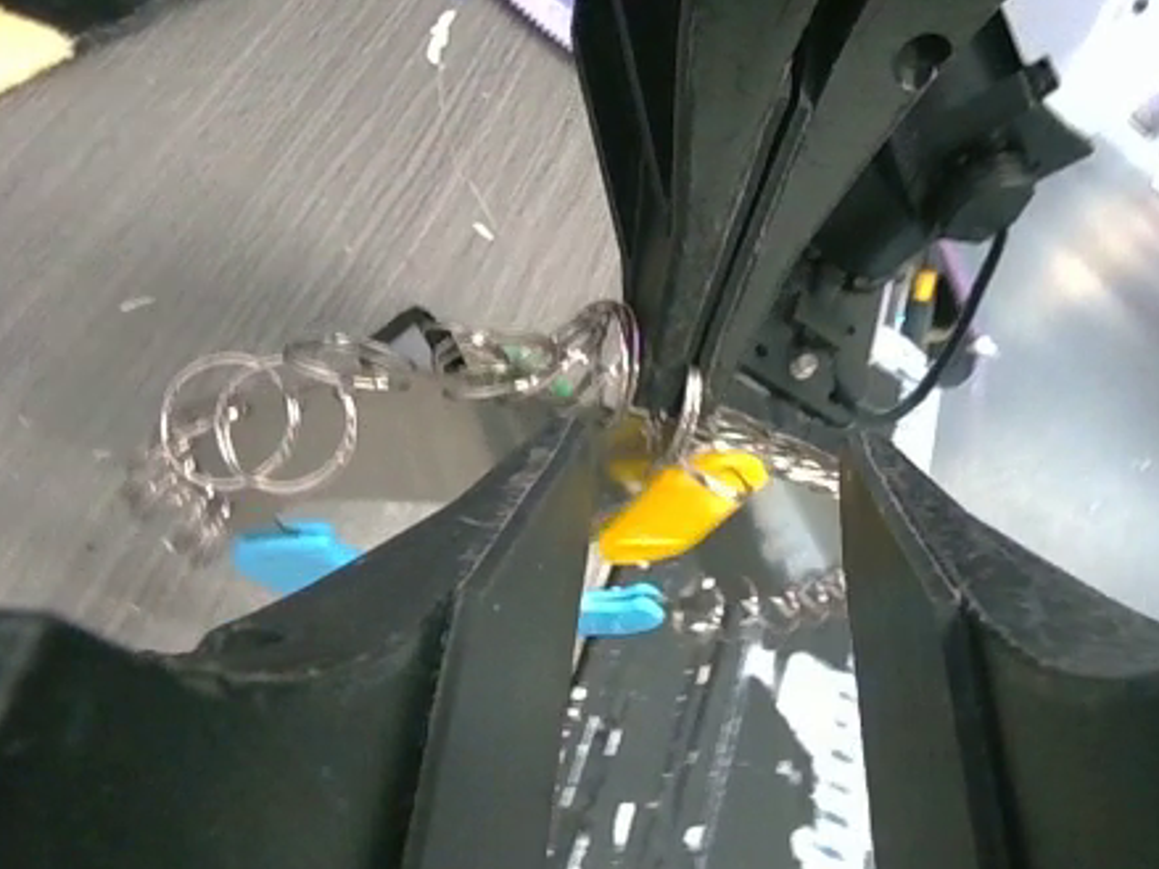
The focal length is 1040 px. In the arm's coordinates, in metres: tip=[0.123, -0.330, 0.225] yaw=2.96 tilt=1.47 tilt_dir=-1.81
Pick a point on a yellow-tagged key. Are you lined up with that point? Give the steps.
Yellow-tagged key: pixel (687, 500)
Going straight down, the gripper lands at: (327, 711)
Error right in the image ≈ 0.021 m
Error up in the image ≈ 0.012 m
Image right, in the arm's axes = (cos(yaw), sin(yaw)) = (cos(2.96), sin(2.96)) = (-0.984, 0.181)
Image up, in the arm's axes = (-sin(yaw), cos(yaw)) = (-0.181, -0.984)
Move = error right × image right + error up × image up = 0.021 × (-0.984, 0.181) + 0.012 × (-0.181, -0.984) = (-0.023, -0.008) m
Goal = tip + move = (0.123, -0.330) + (-0.023, -0.008) = (0.100, -0.338) m
Length of the move = √((-0.023)² + (-0.008)²) = 0.024 m
Lined up (within 0.02 m)? 0.024 ≥ 0.02, so no
